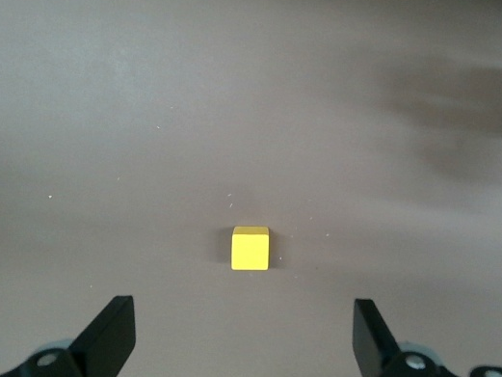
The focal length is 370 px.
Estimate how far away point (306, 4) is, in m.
0.52
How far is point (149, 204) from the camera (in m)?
0.55
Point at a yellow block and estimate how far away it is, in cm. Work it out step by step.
Location: (249, 240)
Endpoints: (250, 227), (250, 269)
Size in the image = 269 - 227 = 42 px
Real size: about 5.9 cm
Depth = focal length * real size / size in the image = 370 * 5.9 / 42 = 52.0 cm
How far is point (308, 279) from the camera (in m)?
0.56
